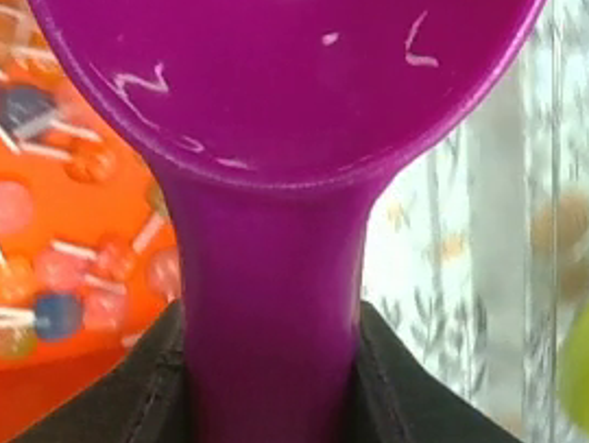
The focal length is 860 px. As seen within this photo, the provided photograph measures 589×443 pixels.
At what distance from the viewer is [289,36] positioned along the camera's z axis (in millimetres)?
97

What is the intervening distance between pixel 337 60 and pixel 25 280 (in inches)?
11.79

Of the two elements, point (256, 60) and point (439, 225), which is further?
point (439, 225)

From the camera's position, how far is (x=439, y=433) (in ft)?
0.289

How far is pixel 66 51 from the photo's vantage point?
95 mm

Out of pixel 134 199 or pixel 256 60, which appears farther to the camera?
pixel 134 199

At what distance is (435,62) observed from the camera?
0.094 meters

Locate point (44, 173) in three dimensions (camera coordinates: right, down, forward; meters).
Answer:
(-0.103, -0.020, 0.351)

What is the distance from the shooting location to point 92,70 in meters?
0.096

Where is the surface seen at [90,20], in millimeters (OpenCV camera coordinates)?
(-23, -23, 95)

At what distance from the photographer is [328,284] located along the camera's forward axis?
0.105 m

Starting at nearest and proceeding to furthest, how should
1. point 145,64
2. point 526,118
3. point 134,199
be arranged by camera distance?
1. point 145,64
2. point 134,199
3. point 526,118

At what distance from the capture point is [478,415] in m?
0.093

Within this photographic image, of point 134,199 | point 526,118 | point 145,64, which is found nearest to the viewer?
point 145,64

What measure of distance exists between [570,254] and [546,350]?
62 millimetres

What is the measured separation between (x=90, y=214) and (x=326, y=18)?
285mm

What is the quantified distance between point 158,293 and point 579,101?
0.756 feet

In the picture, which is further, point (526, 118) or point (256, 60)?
point (526, 118)

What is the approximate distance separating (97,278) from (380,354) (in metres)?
0.282

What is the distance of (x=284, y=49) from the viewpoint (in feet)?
0.318

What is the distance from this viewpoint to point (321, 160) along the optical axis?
0.311 ft

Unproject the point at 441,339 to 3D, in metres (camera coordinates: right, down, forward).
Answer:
(0.080, 0.064, 0.471)
